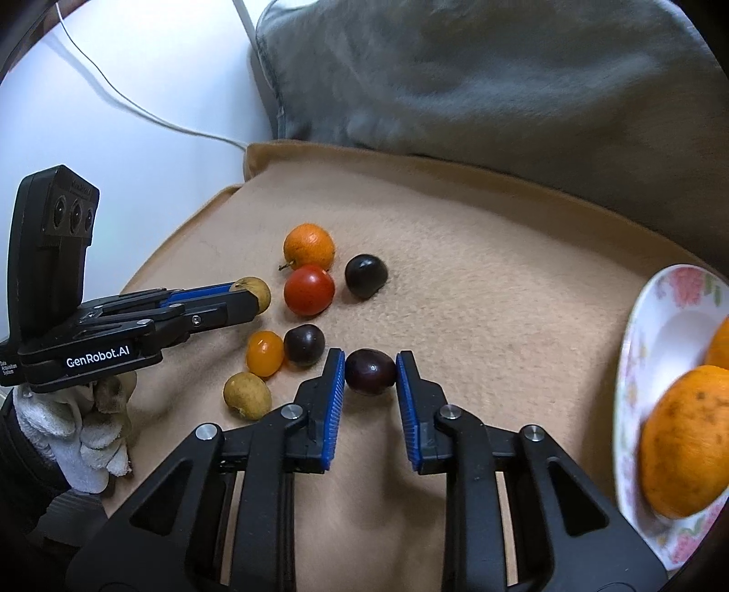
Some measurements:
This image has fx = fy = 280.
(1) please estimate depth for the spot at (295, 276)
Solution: 171 mm
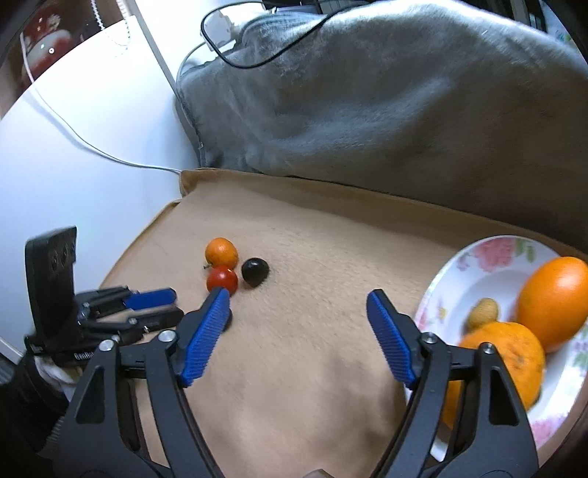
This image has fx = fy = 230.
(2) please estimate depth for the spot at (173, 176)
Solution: 372 mm
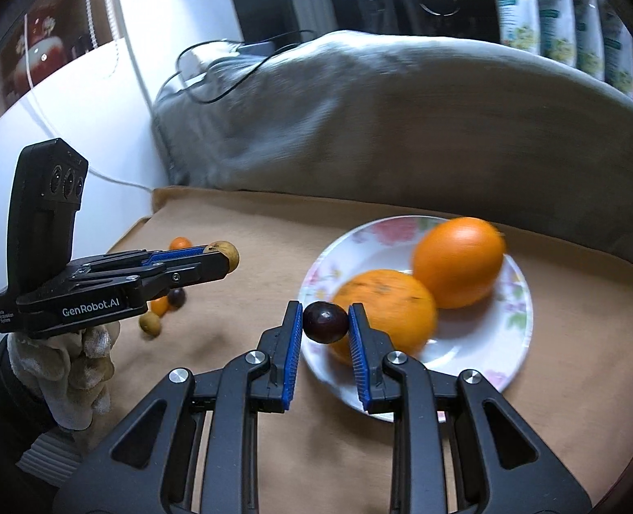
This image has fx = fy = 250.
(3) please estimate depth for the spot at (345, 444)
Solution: 133 mm
